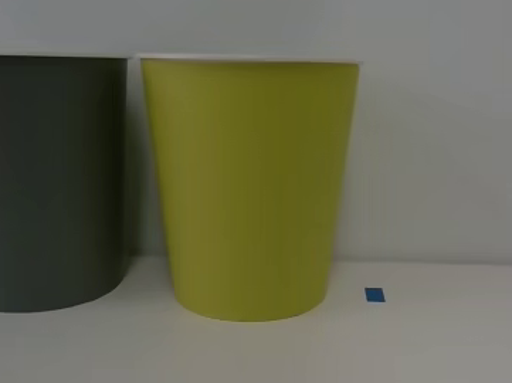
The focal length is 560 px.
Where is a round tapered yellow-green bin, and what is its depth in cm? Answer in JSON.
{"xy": [248, 178], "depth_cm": 45.4}
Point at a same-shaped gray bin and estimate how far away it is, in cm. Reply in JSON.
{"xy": [36, 172], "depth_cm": 47.0}
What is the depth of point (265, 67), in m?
0.414
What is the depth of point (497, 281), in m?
0.631
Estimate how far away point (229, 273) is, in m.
0.494
